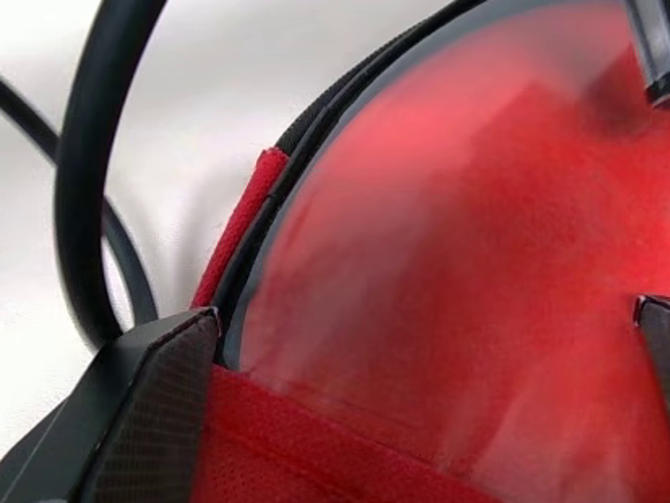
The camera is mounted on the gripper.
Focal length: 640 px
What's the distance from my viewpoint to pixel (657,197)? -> about 11.0 cm
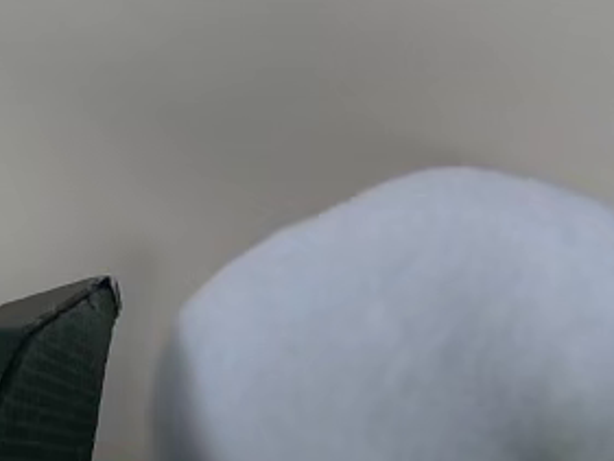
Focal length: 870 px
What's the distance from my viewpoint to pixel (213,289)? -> about 10.0 cm
